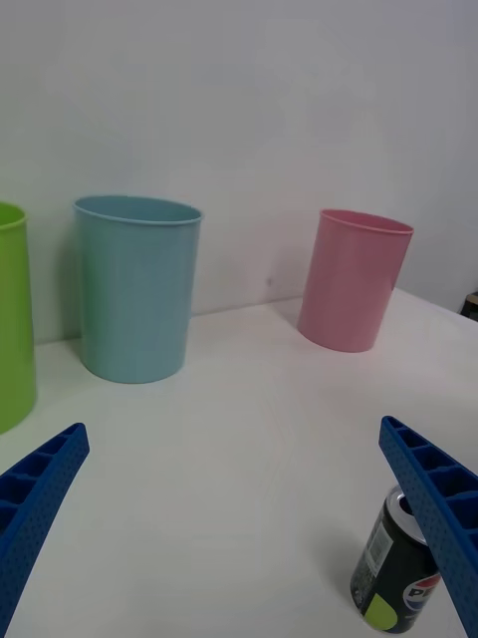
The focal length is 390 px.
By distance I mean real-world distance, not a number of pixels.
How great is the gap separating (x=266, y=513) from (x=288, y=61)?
26.56 inches

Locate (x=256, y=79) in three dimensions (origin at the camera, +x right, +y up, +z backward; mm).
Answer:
(30, 388, -624)

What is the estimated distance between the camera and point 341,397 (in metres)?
0.576

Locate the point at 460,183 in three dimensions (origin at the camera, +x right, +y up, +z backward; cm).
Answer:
(65.0, 39.9, -113.1)

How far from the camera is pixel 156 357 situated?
0.530 m

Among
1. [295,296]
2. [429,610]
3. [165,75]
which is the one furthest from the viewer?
[295,296]

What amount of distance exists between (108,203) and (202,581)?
46.8 cm

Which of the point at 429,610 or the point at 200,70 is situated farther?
the point at 200,70

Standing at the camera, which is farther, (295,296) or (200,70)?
(295,296)

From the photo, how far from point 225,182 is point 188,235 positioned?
0.238 m

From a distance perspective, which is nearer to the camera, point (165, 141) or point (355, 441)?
point (355, 441)

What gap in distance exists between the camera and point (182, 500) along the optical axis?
0.378 metres

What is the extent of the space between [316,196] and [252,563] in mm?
687

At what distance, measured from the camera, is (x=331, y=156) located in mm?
788

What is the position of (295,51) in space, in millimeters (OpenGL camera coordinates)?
(96, 447, -643)

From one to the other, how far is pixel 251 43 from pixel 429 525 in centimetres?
68.7

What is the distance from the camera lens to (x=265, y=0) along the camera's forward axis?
582 millimetres

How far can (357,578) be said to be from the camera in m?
0.309

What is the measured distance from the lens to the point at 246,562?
0.329 metres

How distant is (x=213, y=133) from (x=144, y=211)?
17.5 cm

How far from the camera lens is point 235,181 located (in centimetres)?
68.3

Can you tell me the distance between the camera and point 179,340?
1.826ft

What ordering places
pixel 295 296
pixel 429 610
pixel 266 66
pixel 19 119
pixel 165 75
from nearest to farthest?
pixel 429 610 → pixel 19 119 → pixel 165 75 → pixel 266 66 → pixel 295 296
